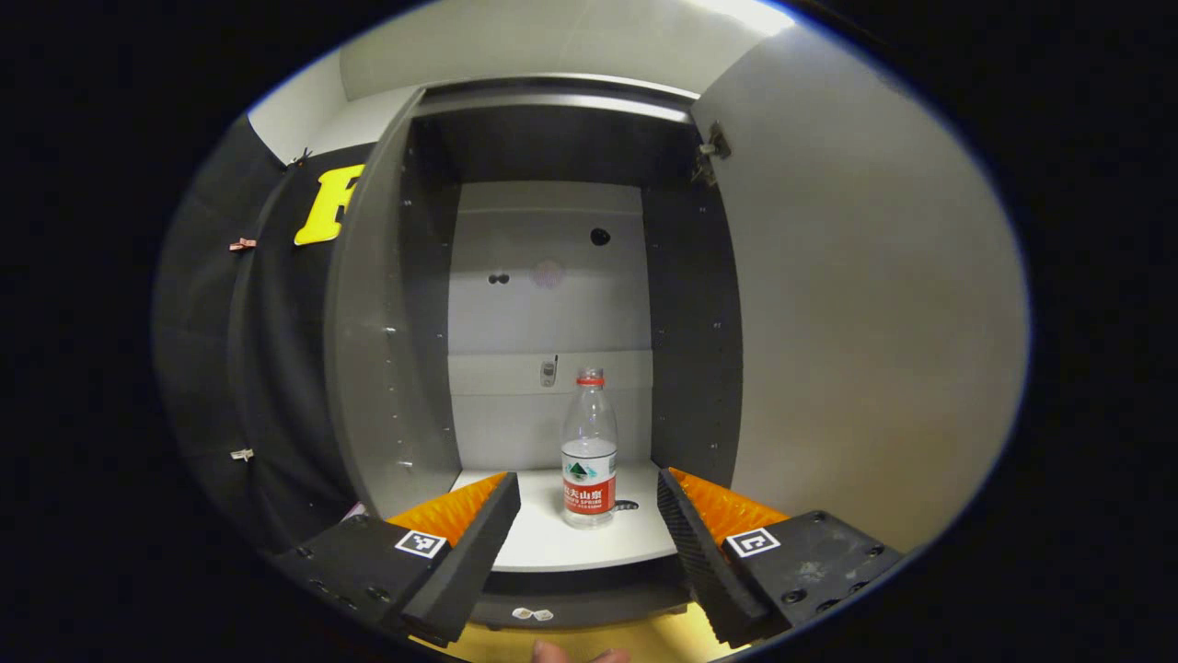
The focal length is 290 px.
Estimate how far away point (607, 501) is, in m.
0.297
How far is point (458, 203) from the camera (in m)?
0.478
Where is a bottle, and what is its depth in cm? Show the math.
Position in the image: (591, 424)
Edges: (561, 448), (616, 448)
Size in pixels = 616 - 561 = 55 px
True size ≈ 5.9 cm
Depth = focal length · true size / size in pixels = 290 · 5.9 / 55 = 31.1 cm
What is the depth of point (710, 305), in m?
0.323
